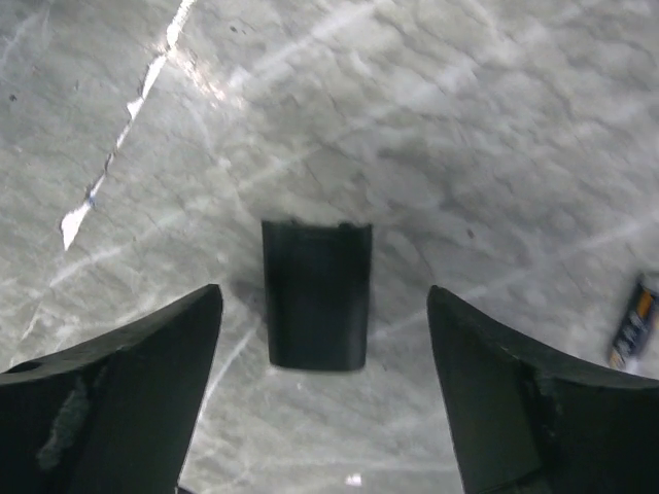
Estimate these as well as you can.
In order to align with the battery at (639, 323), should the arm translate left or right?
Right.
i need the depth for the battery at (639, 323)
0.146 m.
